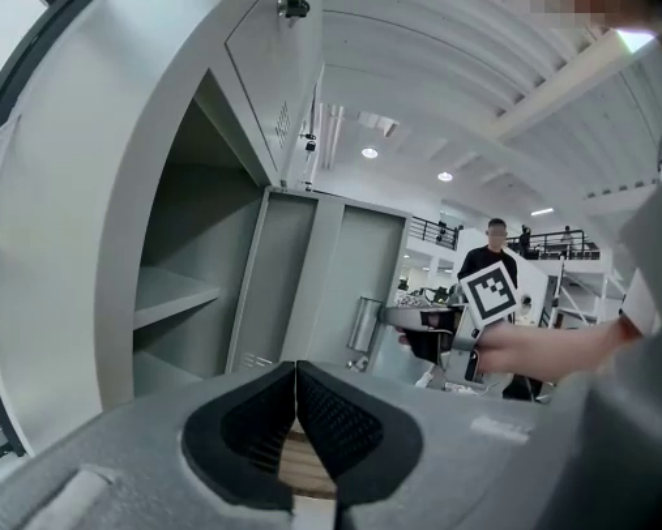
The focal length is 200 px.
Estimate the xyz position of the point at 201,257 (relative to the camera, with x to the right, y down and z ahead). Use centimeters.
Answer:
(-25.0, -1.4, 33.2)

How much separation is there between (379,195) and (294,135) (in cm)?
603.5

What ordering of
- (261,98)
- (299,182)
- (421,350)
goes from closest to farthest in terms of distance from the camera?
(261,98), (421,350), (299,182)

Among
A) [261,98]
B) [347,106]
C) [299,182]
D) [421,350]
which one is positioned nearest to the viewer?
[261,98]

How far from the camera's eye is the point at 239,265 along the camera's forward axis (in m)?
0.339

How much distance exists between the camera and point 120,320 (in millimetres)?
73

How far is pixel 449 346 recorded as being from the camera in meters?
0.264

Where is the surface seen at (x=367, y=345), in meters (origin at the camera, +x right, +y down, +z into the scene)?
(0.063, 0.134, 0.318)

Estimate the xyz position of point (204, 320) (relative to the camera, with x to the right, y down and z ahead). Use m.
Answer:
(-0.249, 0.113, 0.334)

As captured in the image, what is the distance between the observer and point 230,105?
0.132 m

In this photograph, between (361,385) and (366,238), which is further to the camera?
(366,238)

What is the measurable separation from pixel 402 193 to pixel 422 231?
1438 mm

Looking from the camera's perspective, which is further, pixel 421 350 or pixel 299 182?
pixel 299 182

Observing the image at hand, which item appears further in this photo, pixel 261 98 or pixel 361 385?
pixel 261 98

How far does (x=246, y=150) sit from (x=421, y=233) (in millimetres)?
6959

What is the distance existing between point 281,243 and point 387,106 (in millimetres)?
1749

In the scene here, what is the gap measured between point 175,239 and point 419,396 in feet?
1.466

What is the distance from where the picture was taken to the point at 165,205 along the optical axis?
32.0cm

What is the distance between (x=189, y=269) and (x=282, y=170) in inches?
10.97

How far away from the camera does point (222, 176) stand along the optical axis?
32.9 centimetres

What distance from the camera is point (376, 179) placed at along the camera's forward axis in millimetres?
5845

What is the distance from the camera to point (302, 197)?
13.31 inches

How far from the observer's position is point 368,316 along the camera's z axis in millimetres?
318
